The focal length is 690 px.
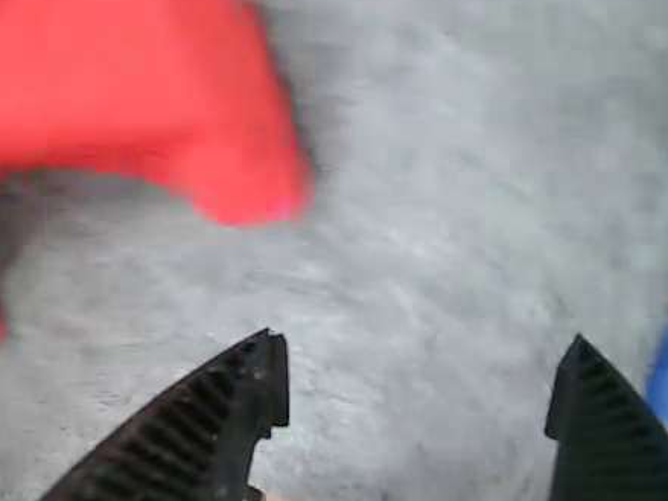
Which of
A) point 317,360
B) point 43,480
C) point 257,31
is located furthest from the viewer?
point 43,480

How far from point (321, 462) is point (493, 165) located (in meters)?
0.127

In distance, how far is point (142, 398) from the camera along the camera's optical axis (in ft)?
0.800

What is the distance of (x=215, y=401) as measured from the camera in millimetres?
112

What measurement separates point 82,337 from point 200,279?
0.048 m

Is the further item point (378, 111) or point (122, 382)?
point (122, 382)

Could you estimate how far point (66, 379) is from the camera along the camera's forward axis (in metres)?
0.241

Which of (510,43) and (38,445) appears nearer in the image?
(510,43)

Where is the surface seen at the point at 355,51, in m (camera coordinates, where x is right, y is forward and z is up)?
(0.005, 0.178, 0.051)

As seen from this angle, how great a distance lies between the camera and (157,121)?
154mm

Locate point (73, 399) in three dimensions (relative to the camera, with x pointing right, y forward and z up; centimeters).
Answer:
(-9.2, 24.5, -5.3)

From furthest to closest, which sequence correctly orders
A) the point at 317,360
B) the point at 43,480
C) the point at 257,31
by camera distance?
1. the point at 43,480
2. the point at 317,360
3. the point at 257,31

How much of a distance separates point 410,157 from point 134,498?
12.7 cm

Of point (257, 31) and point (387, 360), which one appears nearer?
point (257, 31)

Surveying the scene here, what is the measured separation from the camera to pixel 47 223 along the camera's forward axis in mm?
210

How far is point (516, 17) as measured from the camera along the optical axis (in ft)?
0.565

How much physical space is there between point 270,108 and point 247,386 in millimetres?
82

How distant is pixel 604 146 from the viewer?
0.188 meters

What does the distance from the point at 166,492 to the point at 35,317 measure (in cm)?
15.7

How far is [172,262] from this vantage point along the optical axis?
214 mm

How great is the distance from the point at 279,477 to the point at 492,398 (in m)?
0.085

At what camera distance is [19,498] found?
26.6 cm

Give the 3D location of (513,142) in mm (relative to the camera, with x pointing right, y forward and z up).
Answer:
(49, 189, 29)
